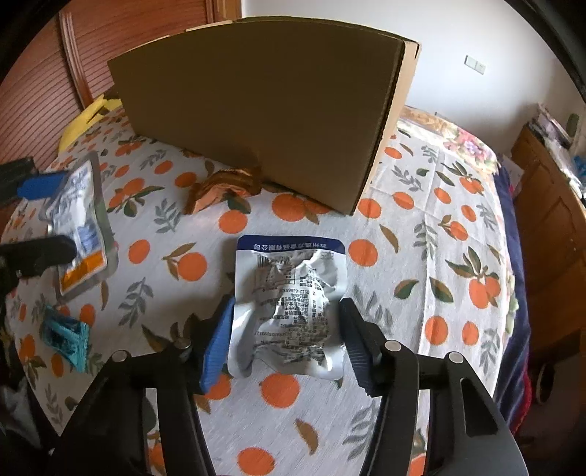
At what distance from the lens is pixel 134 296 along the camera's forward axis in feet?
0.404

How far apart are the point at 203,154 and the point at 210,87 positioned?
8.0 cm

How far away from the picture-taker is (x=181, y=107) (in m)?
0.150

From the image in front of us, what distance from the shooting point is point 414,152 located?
0.697 ft

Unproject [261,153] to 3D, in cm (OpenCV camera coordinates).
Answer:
(-1.8, -6.4, 15.4)

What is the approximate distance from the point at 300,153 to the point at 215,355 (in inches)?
4.81

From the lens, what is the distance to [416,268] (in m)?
0.138

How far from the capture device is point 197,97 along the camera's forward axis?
0.437 ft

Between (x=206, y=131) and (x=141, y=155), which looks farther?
(x=141, y=155)

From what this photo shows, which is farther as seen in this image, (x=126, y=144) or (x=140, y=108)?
(x=126, y=144)

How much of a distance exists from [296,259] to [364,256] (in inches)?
1.91

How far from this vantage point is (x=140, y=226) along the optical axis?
0.153 metres

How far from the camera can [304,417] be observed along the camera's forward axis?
0.091 meters

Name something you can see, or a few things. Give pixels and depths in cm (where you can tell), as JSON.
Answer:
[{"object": "brown wrapped snack", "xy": [223, 190], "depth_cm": 15.3}, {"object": "tablecloth", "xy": [421, 256], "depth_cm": 14.3}, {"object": "blue top band", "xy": [290, 245]}]

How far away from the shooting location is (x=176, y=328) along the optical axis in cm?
11.5

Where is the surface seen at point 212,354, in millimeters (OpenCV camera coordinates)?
(-28, 43, 75)

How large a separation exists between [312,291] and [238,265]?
0.151ft

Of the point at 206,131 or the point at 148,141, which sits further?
the point at 148,141
